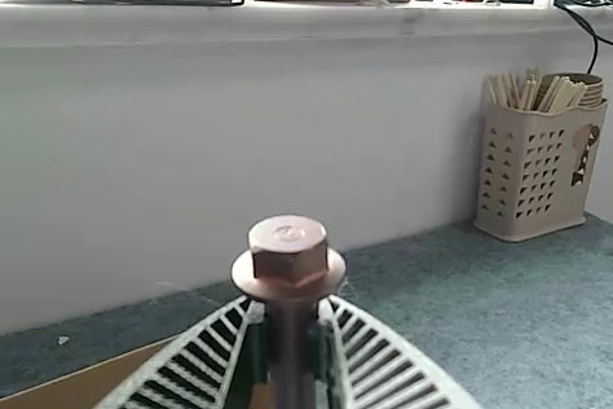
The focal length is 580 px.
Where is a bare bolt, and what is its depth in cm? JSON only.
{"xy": [289, 245], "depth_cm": 11.3}
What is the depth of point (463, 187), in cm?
74.0
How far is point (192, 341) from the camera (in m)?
0.105
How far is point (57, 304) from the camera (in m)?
0.525
